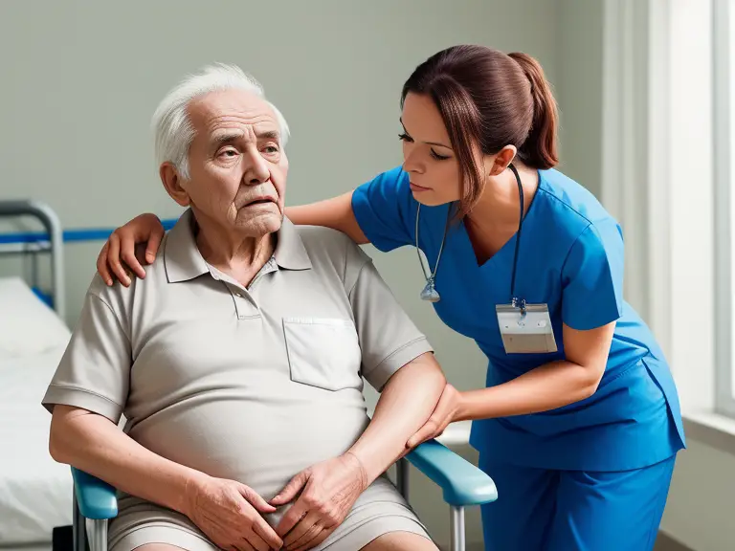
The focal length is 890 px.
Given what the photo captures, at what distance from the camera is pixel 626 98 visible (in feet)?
9.73

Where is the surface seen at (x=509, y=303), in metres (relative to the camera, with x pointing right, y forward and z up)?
(0.29, 1.83, -0.06)

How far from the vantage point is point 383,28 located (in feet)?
12.8

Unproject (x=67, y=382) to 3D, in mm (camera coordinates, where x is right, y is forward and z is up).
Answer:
(-545, 1617, -194)

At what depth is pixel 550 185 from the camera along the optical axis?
1773mm

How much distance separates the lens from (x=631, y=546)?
1.85 metres

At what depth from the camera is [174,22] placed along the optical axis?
3742 mm

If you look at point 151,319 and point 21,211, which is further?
point 21,211

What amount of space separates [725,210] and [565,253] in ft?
4.55

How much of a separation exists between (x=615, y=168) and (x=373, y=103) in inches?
50.9

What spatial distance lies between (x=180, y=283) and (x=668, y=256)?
175 centimetres

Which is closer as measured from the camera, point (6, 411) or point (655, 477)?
point (655, 477)

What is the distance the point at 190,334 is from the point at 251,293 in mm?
153

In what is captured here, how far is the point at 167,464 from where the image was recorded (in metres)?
1.55

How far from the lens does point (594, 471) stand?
6.09ft

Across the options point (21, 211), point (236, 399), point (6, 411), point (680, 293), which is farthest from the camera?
point (21, 211)

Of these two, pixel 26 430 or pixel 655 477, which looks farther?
pixel 26 430

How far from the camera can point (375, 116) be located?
394 cm

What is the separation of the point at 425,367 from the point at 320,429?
0.82 feet

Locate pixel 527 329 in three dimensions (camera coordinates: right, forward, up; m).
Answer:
(0.32, 1.78, -0.11)

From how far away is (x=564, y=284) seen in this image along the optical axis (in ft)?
5.78

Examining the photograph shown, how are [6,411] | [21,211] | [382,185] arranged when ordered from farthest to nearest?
[21,211]
[6,411]
[382,185]

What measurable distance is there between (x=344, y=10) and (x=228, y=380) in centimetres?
260
